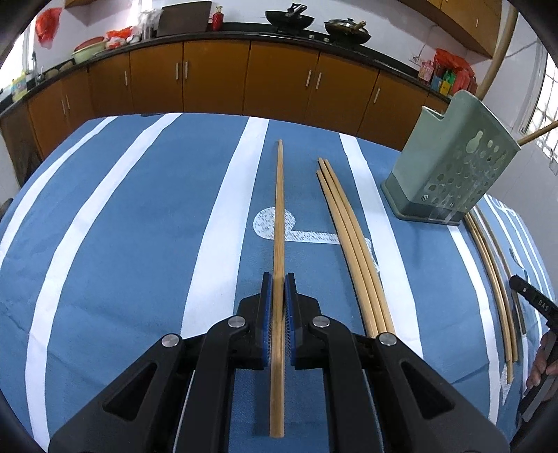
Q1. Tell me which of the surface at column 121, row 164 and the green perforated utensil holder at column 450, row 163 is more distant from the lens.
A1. The surface at column 121, row 164

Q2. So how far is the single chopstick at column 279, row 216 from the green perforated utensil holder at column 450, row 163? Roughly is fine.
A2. 0.16 meters

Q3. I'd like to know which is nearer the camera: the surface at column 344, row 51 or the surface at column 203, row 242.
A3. The surface at column 203, row 242

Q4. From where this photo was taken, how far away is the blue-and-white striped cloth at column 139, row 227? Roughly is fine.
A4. 0.14 meters

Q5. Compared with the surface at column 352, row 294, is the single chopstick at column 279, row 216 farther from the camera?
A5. Yes

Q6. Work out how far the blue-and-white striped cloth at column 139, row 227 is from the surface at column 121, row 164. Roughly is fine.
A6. 0.10 meters

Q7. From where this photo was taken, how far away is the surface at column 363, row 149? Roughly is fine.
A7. 0.28 meters

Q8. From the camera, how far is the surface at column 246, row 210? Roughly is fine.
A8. 0.17 meters

